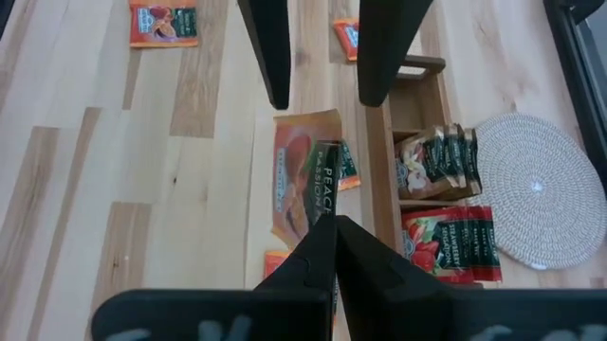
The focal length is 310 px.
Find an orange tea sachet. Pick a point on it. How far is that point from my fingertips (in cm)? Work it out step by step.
Where the fingertips would meet: pixel (333, 225), depth ≈ 10.9 cm
Orange tea sachet: pixel (163, 25), depth ≈ 36.2 cm
Forward = object depth - fingertip depth = 36.2 - 10.9 = 25.3 cm
Right of the fingertips ≈ -17.7 cm
Down from the fingertips ≈ -19.4 cm
Straight-line distance = √(forward² + right² + down²) = √(25.3² + (-17.7)² + (-19.4)²) = 36.5 cm
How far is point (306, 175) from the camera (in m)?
0.129
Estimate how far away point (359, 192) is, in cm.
34.1
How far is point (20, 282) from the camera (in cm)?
26.6
